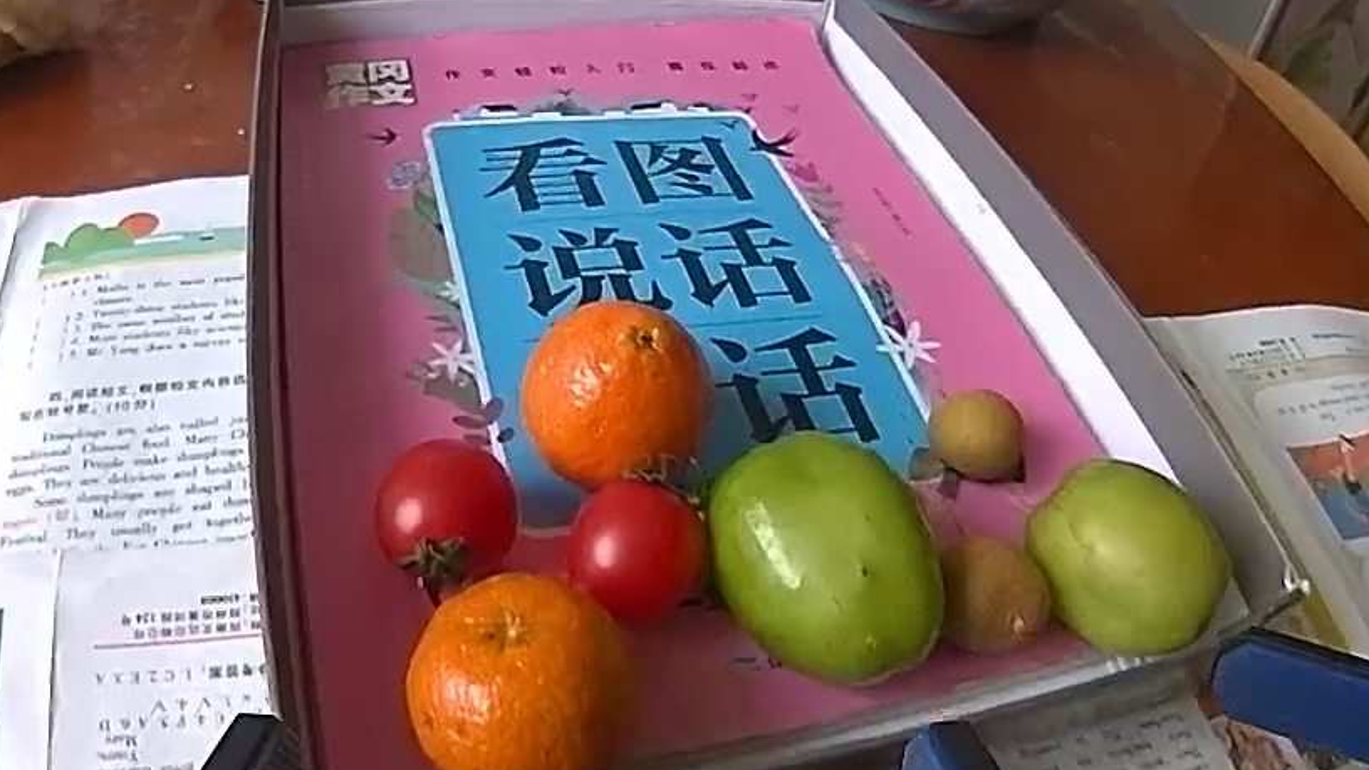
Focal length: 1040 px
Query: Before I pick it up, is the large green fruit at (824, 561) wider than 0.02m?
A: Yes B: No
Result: A
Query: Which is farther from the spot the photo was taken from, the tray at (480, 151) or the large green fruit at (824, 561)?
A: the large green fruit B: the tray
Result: B
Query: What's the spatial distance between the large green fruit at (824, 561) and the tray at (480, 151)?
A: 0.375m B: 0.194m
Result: B
